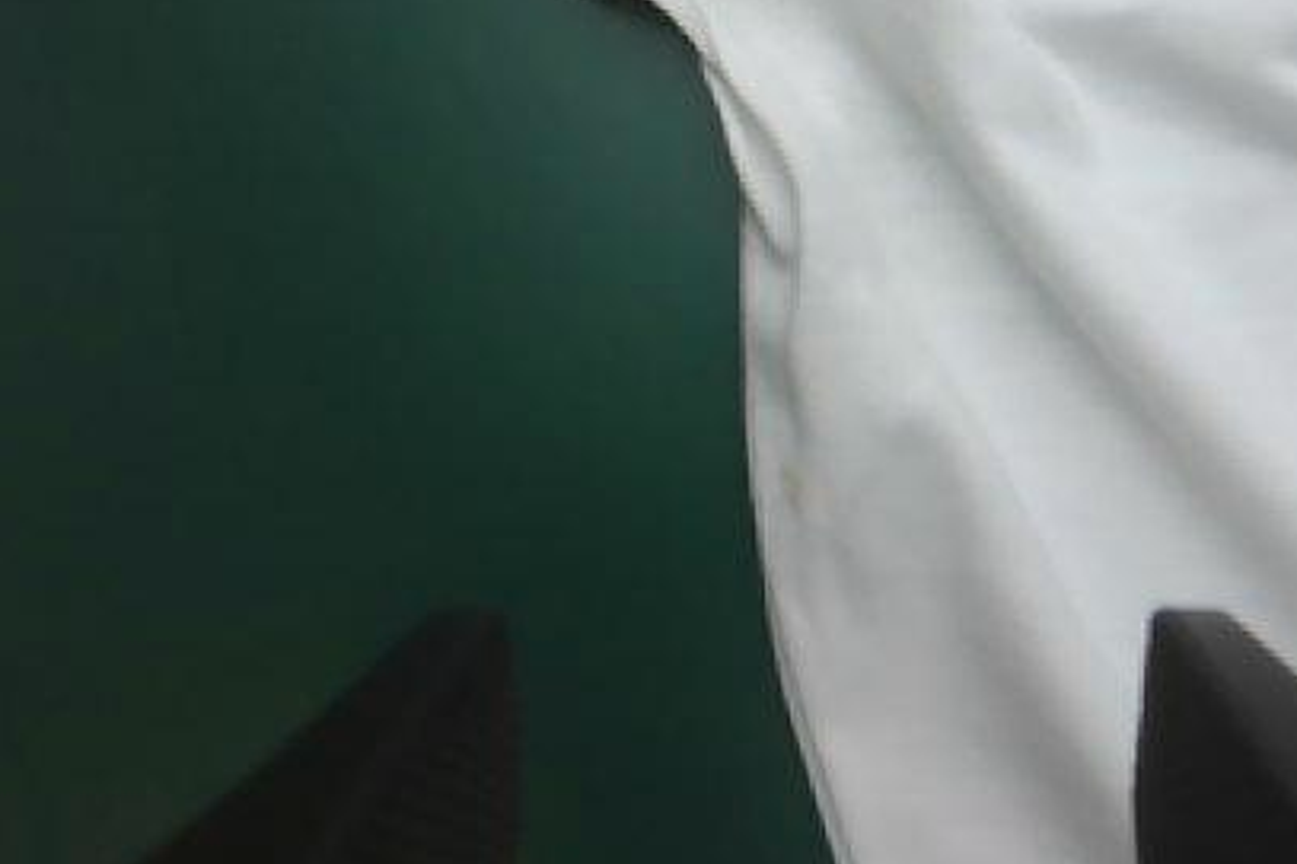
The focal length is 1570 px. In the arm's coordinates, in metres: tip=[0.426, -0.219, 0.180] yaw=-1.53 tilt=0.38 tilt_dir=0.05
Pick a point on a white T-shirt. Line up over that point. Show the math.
White T-shirt: pixel (1276, 52)
Spot straight below the gripper: (838, 548)
Offset right in the picture ~ 0.062 m
Offset up in the picture ~ 0.066 m
Picture right, in the arm's axes = (cos(yaw), sin(yaw)) = (cos(-1.53), sin(-1.53)) = (0.041, -0.999)
Picture up, in the arm's axes = (-sin(yaw), cos(yaw)) = (0.999, 0.041)
Move = offset right * picture right + offset up * picture up = 0.062 * (0.041, -0.999) + 0.066 * (0.999, 0.041) = (0.068, -0.059) m
Goal = tip + move = (0.426, -0.219) + (0.068, -0.059) = (0.494, -0.278) m
Distance to move = sqrt(0.068**2 + (-0.059)**2) = 0.090 m
Lined up before moving (within 0.02 m)? 0.090 >= 0.02, so no
